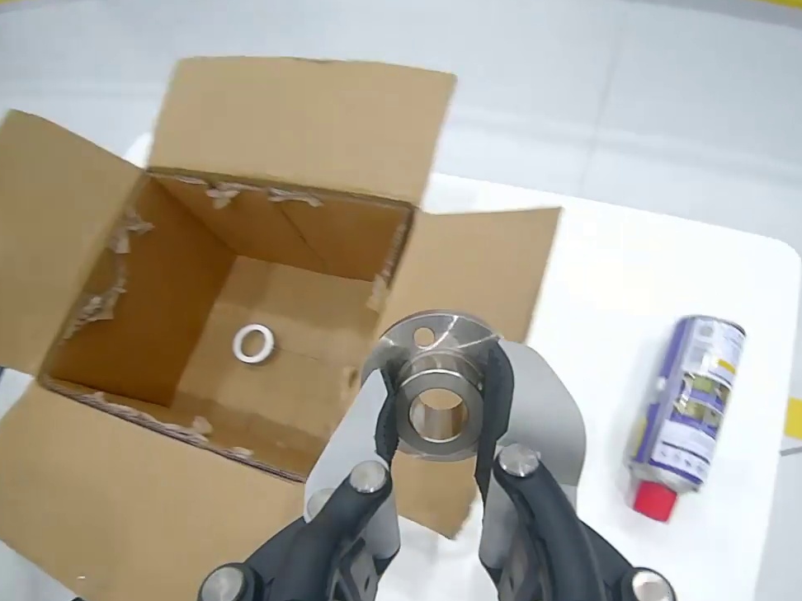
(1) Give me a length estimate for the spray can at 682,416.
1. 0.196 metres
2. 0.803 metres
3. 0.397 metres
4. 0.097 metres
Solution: 1
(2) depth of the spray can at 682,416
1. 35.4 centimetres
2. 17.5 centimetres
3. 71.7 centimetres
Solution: 1
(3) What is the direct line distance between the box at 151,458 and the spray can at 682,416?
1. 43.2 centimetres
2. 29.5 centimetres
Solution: 1
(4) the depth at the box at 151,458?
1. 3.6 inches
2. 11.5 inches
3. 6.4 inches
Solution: 2
